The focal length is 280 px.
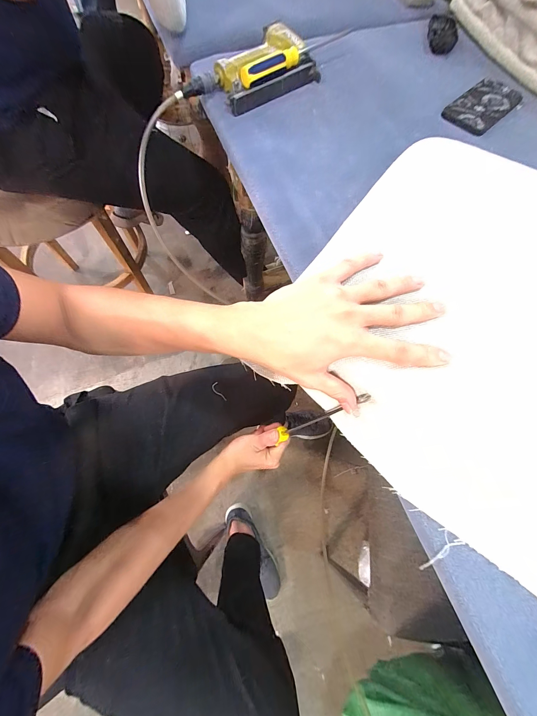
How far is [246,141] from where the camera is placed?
435 millimetres

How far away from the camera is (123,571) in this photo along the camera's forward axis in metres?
0.357

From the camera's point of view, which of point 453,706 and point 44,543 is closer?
point 44,543

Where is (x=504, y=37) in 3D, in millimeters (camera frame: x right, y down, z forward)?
(447, -609, 514)

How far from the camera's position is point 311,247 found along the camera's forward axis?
0.366 metres

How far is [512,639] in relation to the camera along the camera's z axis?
0.236 m

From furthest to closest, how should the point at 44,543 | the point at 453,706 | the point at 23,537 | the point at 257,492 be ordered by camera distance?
the point at 257,492 → the point at 453,706 → the point at 44,543 → the point at 23,537

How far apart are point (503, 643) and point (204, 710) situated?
1.320 feet

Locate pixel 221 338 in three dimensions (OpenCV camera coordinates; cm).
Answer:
(-4.4, -1.9, 25.6)

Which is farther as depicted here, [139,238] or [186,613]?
[139,238]

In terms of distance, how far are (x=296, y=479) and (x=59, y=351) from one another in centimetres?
100.8

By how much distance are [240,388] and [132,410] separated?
0.598 ft

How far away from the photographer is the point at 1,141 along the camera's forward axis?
51.1 centimetres

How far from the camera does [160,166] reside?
2.244 ft

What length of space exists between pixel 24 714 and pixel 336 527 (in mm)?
861

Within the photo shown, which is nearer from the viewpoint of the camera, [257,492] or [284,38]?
[284,38]

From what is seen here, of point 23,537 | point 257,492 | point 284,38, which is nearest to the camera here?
point 23,537

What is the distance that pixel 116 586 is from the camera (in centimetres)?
34.7

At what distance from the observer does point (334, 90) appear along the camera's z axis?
48.8cm

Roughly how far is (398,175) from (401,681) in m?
0.732

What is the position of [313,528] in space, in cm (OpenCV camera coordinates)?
(14.7, 56.1, 93.8)

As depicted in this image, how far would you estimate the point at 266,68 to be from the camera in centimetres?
44.1

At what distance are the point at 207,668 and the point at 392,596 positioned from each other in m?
0.323
